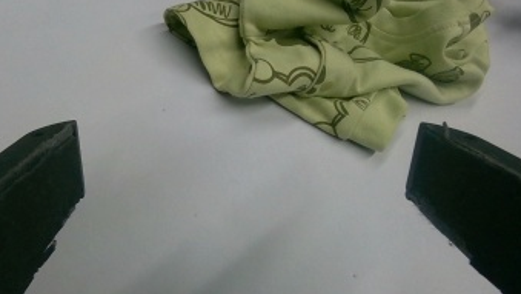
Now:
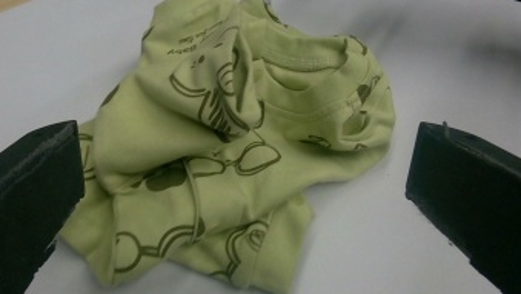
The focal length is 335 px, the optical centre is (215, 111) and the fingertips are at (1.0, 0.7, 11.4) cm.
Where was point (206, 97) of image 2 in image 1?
out of view
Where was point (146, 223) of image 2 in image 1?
[278, 59]
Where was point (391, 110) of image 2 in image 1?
[486, 58]
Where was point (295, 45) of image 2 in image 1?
out of view
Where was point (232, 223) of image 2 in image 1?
[342, 89]
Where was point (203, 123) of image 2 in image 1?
out of view
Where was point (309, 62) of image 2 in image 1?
out of view
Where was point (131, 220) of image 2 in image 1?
[264, 56]
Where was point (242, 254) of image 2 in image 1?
[349, 109]
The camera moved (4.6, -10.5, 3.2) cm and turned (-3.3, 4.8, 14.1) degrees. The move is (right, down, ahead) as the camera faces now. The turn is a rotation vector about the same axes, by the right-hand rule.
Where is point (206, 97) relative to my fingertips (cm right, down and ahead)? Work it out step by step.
In image 1: out of view, so can't triangulate
Estimated depth ≈ 17.1 cm
Right of the camera = (x − centre x) × depth ÷ focal length = (206 − 215) × 17.1 ÷ 335 = -0.5 cm
Down from the camera = (y − centre y) × depth ÷ focal length = (97 − 111) × 17.1 ÷ 335 = -0.7 cm
Offset = (right, down, depth) − fingertips = (-0.5, -0.7, 17.1) − (1.0, 0.7, 11.4) = (-1.5, -1.4, 5.7) cm
Between the fingers? no
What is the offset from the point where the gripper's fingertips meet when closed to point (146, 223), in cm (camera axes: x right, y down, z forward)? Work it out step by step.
In image 1: (278, 59)
Lens distortion: small
Without the rotation = (278, 59) rotated by (3.3, -4.8, -14.1) degrees = (233, 29)
Disparity in y = 29 − 223 = -194 px
Pixels from centre = 29 − 111 = -82 px
Depth = (focal length × move down − pixels from centre × move ahead) ÷ disparity = (335 × (-10.5) − (-82) × 3.2) ÷ (-194) = (-3517.5 − (-262.4)) ÷ (-194) = -3255.1 ÷ (-194) = 16.8 cm
Right of the camera = (x − centre x) × depth ÷ focal length = (146 − 215) × 16.8 ÷ 335 = -3.5 cm
Down from the camera = (y − centre y) × depth ÷ focal length = (223 − 111) × 16.8 ÷ 335 = 5.6 cm
Offset = (right, down, depth) − fingertips = (-3.5, 5.6, 16.8) − (1.0, 0.7, 11.4) = (-4.5, 4.9, 5.4) cm
Between the fingers? no
